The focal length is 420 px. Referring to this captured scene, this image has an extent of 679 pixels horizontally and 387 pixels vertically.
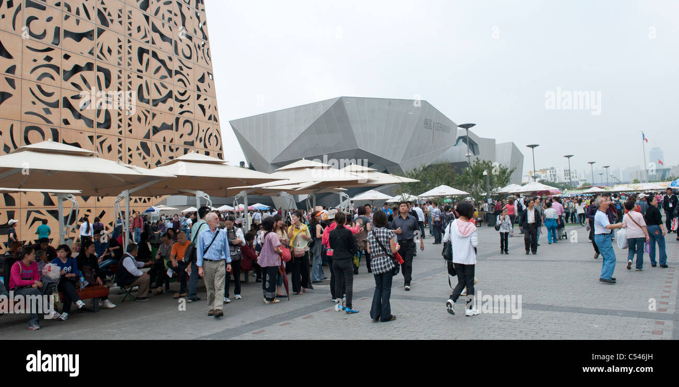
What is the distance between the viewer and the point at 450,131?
159 feet

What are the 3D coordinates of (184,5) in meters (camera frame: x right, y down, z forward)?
(-8.04, -9.75, 21.92)

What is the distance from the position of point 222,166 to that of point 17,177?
3826 millimetres

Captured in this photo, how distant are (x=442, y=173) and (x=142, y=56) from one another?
23772 millimetres

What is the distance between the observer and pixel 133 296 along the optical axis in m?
8.45

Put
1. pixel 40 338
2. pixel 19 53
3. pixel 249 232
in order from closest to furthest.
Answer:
pixel 40 338, pixel 249 232, pixel 19 53

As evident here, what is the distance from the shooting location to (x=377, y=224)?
20.3 ft

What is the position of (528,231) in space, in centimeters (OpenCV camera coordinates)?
(549, 110, 1229)

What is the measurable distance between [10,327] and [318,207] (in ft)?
24.0

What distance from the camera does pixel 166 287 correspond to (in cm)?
906

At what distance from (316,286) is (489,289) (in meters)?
3.52

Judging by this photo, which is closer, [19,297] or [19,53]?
[19,297]

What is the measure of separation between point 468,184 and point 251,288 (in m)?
22.6

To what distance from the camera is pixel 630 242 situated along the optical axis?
884 cm

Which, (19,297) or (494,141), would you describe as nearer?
(19,297)

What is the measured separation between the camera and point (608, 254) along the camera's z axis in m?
7.54

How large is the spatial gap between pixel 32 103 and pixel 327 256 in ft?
41.7

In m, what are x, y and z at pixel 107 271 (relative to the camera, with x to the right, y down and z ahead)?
(-4.99, 1.67, 9.09)

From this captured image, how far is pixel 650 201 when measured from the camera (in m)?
9.40

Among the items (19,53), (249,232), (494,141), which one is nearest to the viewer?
(249,232)

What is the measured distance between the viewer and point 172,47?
21.0 m

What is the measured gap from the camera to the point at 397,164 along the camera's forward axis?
4088 centimetres

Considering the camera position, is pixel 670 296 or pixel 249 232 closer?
pixel 670 296
